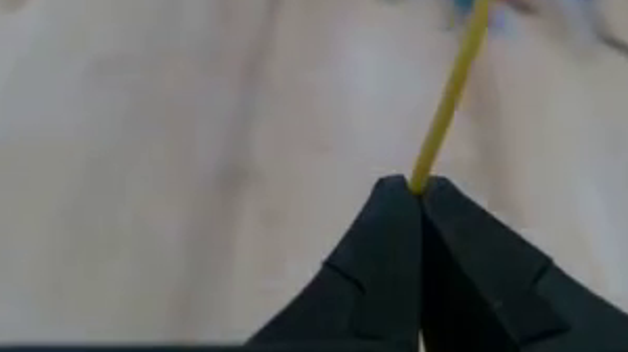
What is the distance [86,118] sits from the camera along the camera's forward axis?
0.929 ft

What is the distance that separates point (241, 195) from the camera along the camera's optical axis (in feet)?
0.862

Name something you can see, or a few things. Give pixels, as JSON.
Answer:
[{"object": "yellow cord", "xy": [421, 170]}]

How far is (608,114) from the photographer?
30.1cm

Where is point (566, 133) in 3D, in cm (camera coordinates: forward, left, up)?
(29.3, -11.1, 1.9)

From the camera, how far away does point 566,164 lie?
0.281 meters

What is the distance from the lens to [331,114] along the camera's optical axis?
291mm

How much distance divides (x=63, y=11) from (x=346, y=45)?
5.35 inches

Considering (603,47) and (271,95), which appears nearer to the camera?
(271,95)

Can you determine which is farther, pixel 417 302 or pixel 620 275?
pixel 620 275

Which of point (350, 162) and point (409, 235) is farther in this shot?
point (350, 162)

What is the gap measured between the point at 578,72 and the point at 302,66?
5.24 inches

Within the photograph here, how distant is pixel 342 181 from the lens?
27.0cm

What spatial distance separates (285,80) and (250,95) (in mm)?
18

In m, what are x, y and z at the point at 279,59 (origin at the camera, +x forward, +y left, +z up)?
(0.311, 0.016, 0.054)

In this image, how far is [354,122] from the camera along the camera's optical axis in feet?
0.949

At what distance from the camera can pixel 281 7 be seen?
0.335m

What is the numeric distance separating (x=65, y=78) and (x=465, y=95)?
0.176m
